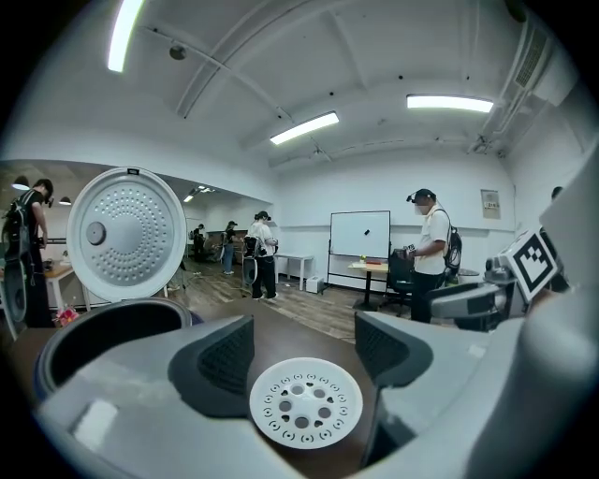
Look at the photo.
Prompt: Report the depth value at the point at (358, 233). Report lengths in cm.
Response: Roughly 265.3 centimeters from the viewpoint.

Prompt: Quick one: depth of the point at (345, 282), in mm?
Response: Depth: 2935 millimeters.

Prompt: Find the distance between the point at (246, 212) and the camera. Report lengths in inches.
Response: Maybe 178.7 inches.

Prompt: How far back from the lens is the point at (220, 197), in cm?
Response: It's about 520.6 centimeters away.

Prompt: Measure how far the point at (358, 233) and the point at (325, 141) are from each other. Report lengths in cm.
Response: About 205.8 centimeters apart.

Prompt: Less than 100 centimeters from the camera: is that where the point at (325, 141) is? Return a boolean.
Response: False

